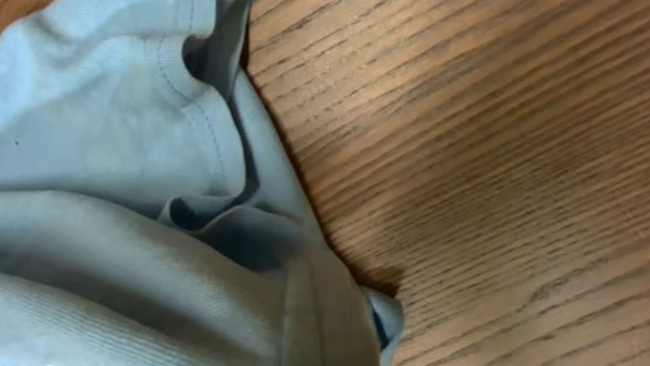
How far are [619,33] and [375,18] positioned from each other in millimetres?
82

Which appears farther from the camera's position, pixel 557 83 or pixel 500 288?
pixel 500 288

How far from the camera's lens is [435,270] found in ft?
0.656

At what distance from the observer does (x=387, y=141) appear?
18.9cm

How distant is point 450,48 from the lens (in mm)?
176

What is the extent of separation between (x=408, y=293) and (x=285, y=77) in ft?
0.335

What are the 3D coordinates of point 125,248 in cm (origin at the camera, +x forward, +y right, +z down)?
(19.0, -7.9, 2.6)

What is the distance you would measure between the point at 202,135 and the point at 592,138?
0.145 meters

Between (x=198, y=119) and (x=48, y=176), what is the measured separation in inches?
3.16

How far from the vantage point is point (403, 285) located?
0.204m

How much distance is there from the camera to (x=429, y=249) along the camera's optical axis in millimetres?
198

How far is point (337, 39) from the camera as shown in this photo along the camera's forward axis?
0.182 metres

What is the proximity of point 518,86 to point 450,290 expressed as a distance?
0.085 m

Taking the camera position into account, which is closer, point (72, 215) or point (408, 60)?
point (408, 60)

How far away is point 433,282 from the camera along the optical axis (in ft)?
0.661

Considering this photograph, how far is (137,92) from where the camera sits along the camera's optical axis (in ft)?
0.632

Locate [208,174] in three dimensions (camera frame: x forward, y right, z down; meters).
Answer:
(0.198, -0.047, -0.003)

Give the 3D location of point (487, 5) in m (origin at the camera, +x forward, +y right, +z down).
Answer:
(0.170, 0.056, -0.061)

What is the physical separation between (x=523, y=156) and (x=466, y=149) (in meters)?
0.021

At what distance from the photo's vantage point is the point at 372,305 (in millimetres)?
198
